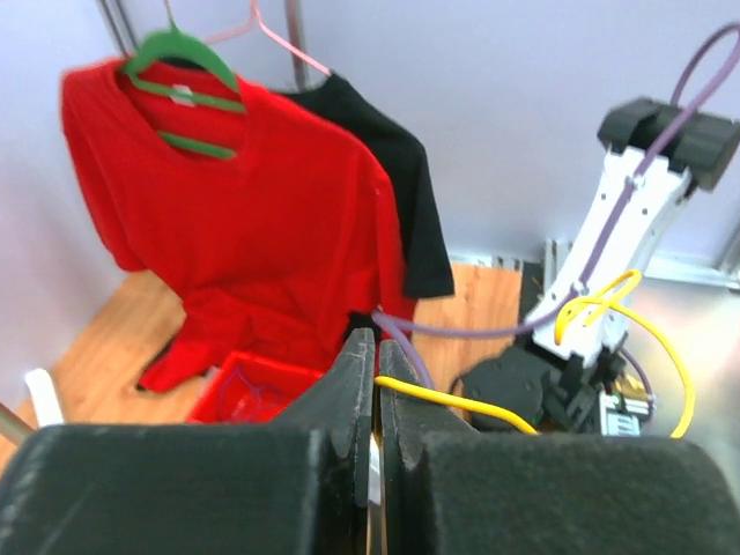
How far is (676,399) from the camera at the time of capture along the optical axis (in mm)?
672

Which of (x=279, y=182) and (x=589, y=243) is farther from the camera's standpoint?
(x=279, y=182)

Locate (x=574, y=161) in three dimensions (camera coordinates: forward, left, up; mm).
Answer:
(786, -324, 184)

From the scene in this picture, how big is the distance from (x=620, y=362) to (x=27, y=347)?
825 millimetres

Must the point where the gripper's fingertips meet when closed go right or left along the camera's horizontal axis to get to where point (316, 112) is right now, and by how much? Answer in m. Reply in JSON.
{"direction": "left", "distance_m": 0.059}

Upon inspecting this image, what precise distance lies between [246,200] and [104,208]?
253 millimetres

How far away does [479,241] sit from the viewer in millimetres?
951

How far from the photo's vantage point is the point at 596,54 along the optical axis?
0.67 meters

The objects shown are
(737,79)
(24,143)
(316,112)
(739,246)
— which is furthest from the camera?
(739,246)

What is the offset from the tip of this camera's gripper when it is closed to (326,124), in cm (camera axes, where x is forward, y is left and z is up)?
(32.9, 4.3, 16.6)

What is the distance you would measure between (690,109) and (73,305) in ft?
2.89

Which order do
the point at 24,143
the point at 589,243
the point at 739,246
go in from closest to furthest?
the point at 589,243 < the point at 24,143 < the point at 739,246

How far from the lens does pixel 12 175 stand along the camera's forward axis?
691mm

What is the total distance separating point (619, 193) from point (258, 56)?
632mm

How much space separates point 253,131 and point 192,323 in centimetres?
40.2

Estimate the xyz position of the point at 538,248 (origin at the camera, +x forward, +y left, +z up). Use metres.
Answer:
(0.923, -0.312, 0.055)

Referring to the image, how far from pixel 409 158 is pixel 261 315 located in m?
0.37

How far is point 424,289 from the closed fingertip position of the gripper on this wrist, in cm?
43.5

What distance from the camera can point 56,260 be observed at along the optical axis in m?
0.78

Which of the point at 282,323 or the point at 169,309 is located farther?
the point at 169,309

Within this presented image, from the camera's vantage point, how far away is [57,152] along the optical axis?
0.76m

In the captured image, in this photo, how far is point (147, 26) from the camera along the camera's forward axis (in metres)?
0.82

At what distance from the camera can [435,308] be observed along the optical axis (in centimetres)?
82.1

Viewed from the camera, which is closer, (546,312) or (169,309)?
(546,312)

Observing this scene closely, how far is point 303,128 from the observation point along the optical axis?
19.18 inches

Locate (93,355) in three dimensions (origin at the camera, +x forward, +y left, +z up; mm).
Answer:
(806, 447, -126)

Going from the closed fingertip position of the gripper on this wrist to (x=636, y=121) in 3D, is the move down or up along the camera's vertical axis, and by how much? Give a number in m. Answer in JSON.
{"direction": "up", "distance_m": 0.145}
